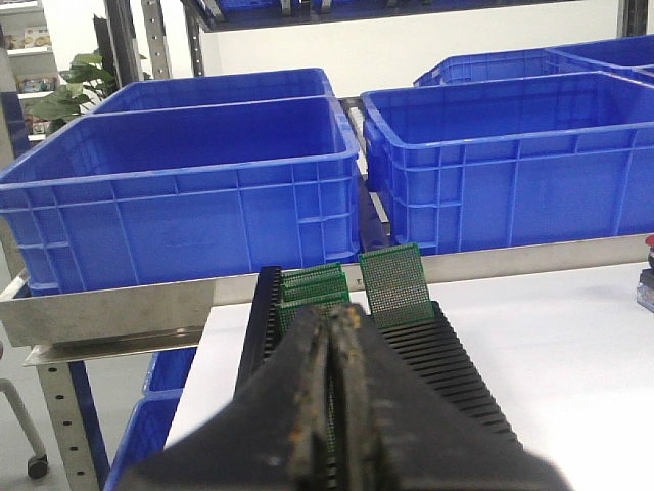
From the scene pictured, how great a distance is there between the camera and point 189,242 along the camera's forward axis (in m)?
0.61

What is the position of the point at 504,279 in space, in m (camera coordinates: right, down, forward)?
(0.217, 0.070, 0.618)

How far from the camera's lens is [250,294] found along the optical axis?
2.072ft

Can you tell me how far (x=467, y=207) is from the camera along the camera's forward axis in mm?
616

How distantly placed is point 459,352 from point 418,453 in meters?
0.38

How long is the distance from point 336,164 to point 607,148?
0.32m

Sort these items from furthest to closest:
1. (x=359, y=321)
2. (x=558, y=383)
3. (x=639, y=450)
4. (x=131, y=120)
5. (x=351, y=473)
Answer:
(x=131, y=120), (x=558, y=383), (x=639, y=450), (x=359, y=321), (x=351, y=473)

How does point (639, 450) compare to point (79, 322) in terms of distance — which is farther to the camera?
point (79, 322)

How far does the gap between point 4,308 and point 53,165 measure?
0.20 meters

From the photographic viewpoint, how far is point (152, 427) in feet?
3.30

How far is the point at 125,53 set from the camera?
1.24m

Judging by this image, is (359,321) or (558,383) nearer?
(359,321)

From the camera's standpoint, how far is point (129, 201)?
1.882 feet

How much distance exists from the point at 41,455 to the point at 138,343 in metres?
1.07

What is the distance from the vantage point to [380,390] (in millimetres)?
79

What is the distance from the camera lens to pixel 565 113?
0.88 metres

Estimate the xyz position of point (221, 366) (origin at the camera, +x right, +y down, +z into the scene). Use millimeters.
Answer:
(-105, 142, 497)

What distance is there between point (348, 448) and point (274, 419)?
2.2 cm

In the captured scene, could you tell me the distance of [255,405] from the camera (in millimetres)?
76

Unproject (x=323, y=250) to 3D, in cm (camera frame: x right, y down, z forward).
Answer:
(-0.6, 3.4, 62.5)

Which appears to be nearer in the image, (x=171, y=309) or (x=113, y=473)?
(x=171, y=309)

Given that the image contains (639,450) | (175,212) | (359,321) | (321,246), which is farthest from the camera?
(321,246)

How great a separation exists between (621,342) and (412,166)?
27.4 centimetres
